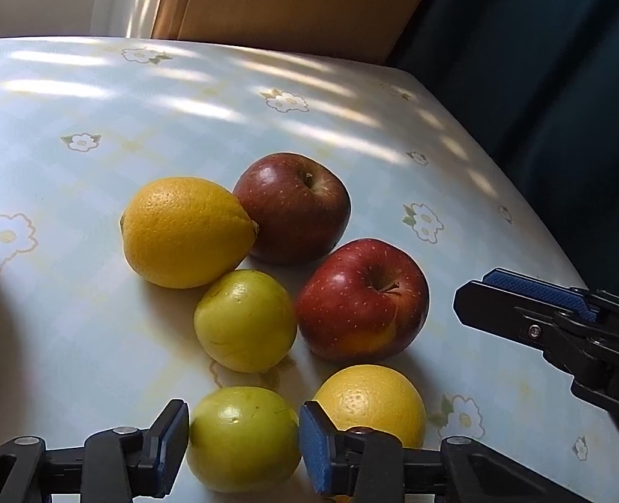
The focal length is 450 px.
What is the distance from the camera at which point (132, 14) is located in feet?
1.94

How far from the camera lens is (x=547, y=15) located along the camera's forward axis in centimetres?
47.0

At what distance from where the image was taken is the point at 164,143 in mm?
294

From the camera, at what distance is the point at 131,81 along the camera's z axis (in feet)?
1.08

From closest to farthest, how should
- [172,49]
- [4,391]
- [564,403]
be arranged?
[4,391], [564,403], [172,49]

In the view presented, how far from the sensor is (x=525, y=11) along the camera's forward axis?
49.1cm

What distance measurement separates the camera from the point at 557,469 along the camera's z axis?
26.6cm

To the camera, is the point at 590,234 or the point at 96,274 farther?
the point at 590,234

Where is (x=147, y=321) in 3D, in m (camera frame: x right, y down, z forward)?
(-0.079, 0.034, 0.206)

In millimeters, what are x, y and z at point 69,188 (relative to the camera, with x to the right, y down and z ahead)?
(-141, -41, 235)

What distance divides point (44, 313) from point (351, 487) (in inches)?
6.49

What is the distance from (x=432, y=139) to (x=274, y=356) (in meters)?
0.38

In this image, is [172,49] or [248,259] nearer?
[248,259]

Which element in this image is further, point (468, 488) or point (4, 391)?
point (4, 391)

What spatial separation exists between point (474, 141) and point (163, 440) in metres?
0.56

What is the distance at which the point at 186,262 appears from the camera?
19.5 centimetres

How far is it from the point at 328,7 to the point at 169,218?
43.9cm

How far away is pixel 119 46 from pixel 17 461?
39.8cm

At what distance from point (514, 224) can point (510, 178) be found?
150 millimetres

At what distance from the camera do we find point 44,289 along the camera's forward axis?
0.19 meters

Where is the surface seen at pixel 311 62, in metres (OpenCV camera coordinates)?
(0.008, -0.225, 0.495)

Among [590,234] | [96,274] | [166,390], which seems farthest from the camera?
[590,234]

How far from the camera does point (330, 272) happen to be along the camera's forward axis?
214mm
